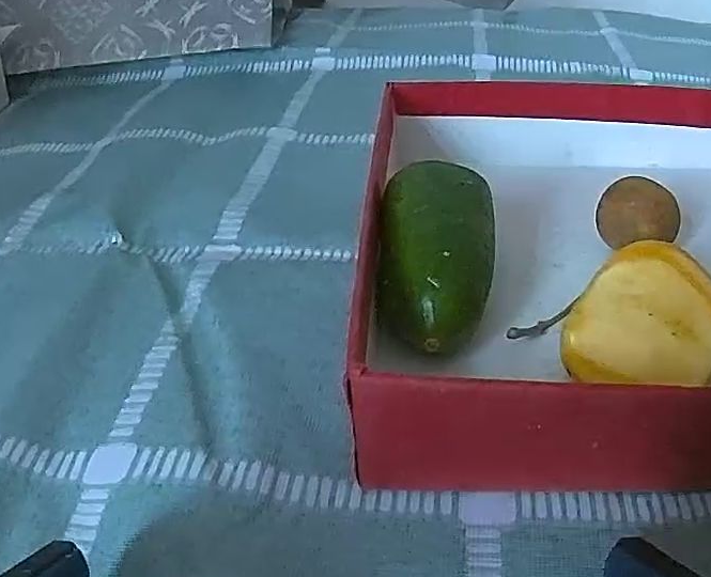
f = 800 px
> What distance separates the point at (295, 4) from the camera (millimetres)?
580mm
> Is the point at (442, 277) more distant from the camera than 100mm?
Yes
> Okay, the point at (152, 79) versus the point at (130, 138): which one's closer to the camera?
The point at (130, 138)
